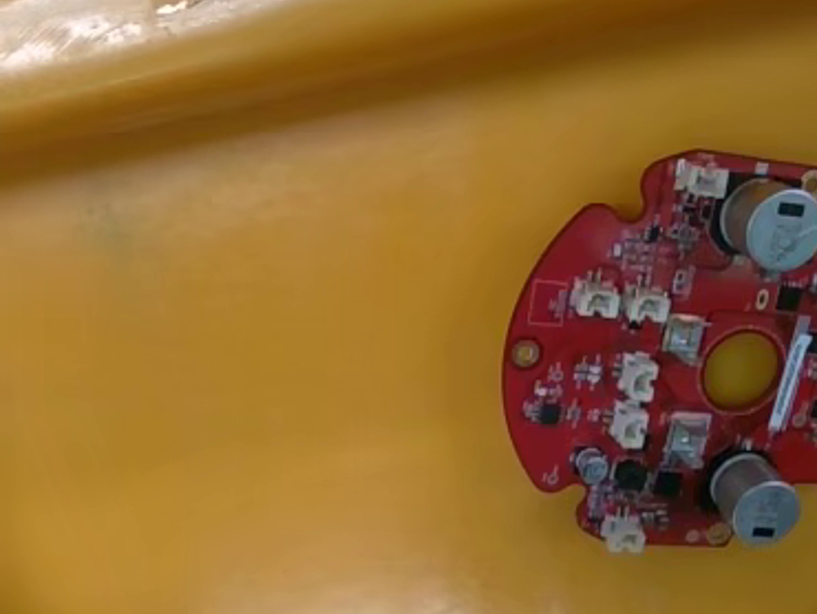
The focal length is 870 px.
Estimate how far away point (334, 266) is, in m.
0.191
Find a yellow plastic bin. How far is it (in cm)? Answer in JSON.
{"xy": [285, 122], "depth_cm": 18.0}
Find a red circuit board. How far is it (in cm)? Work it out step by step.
Pixel: (561, 383)
Edges: (676, 541), (724, 153)
Span in the image = sqrt((724 - 676)**2 + (541 - 153)**2) = 391 px
Real span ~ 9.0 cm
Distance = focal length * real span / span in the image = 870 * 9.0 / 391 = 20.0 cm
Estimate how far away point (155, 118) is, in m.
0.179
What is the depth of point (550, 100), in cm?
17.9
